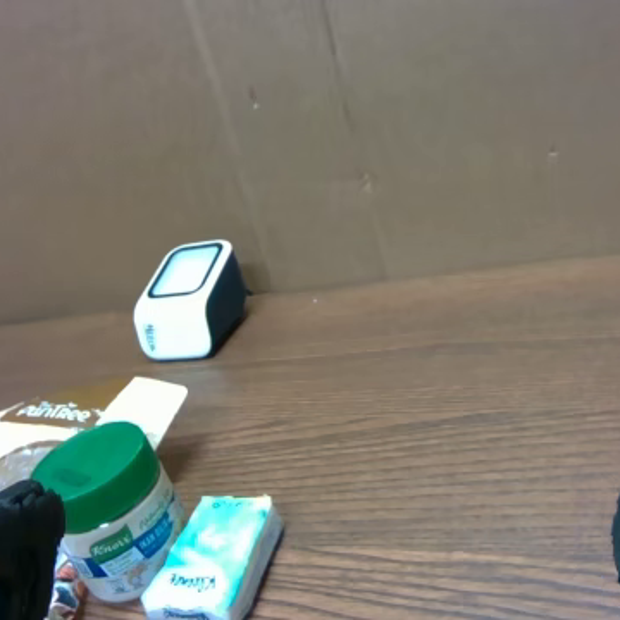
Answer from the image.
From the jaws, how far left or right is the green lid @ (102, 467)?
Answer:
13.5 cm left, roughly.
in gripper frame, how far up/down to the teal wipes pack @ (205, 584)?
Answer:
Go 17.7 cm down.
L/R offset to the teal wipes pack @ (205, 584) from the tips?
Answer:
Best guess: 7.4 cm left.
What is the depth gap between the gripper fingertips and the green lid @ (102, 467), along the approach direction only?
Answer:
The green lid @ (102, 467) is 16.7 cm ahead.
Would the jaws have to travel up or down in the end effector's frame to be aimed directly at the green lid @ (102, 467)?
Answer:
You'd move down.
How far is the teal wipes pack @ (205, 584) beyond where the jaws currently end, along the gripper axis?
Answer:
That'd be 12.9 cm.
